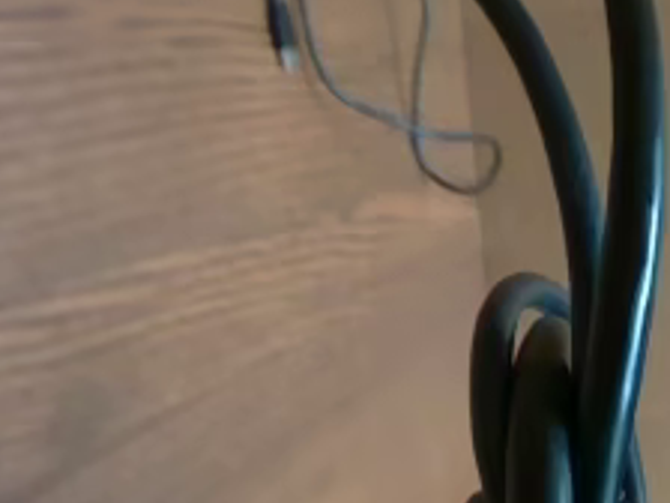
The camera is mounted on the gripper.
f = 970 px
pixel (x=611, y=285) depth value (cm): 9
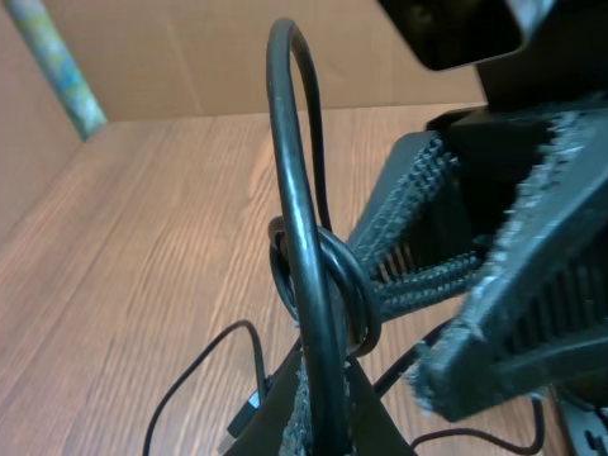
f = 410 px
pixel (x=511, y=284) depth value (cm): 8
